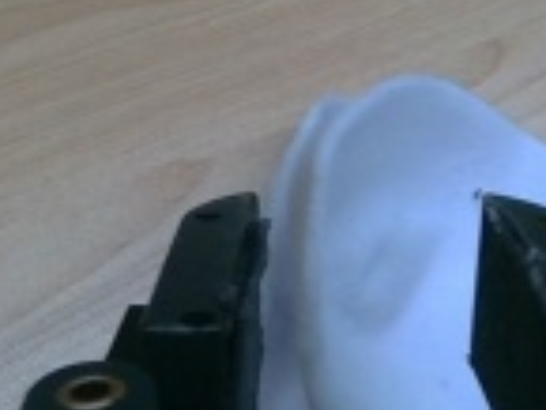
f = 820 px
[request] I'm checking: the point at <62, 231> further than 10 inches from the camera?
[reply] No
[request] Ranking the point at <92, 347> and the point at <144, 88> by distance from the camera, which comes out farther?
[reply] The point at <144, 88>
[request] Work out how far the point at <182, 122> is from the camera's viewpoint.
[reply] 7.3 inches
